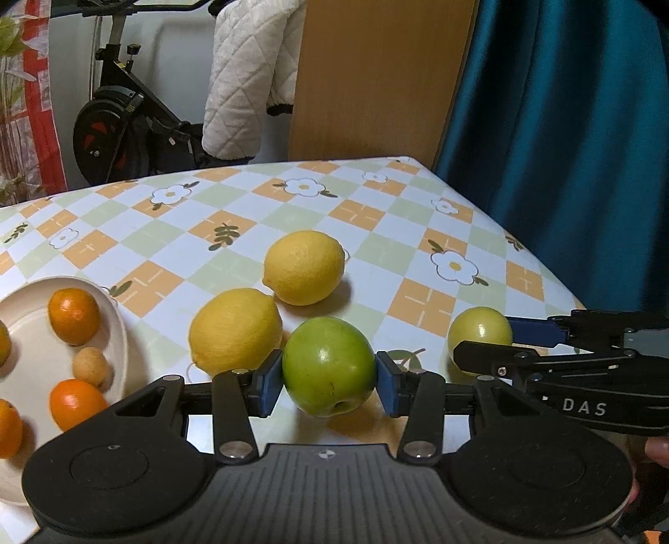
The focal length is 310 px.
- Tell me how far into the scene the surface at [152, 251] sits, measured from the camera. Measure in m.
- The camera is 0.280 m from the surface at [152, 251].
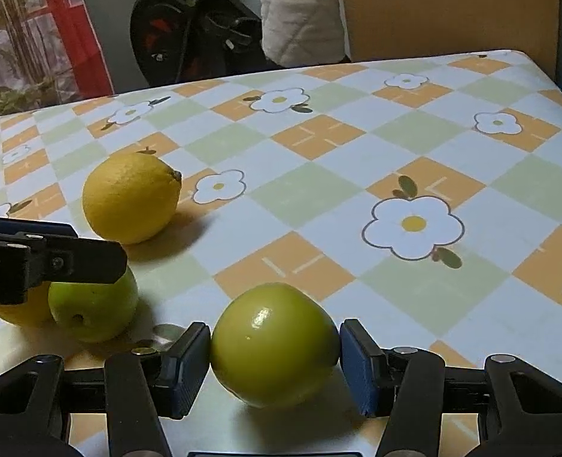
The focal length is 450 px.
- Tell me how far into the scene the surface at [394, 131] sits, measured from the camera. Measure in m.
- The camera is 0.332 m from the surface at [394, 131].
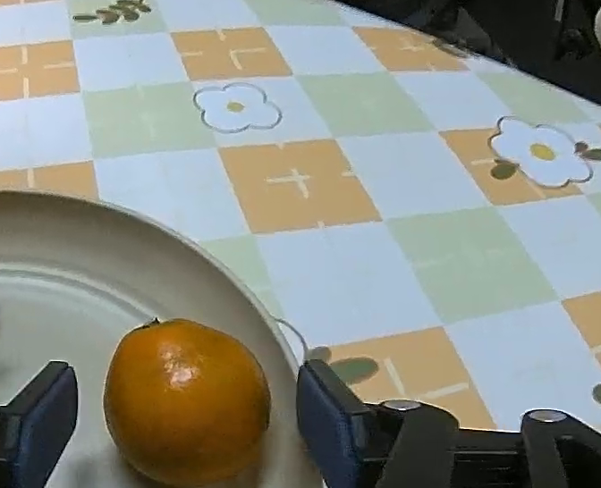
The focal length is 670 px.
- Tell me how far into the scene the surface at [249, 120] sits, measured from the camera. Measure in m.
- The camera is 0.310 m from the surface at [249, 120].
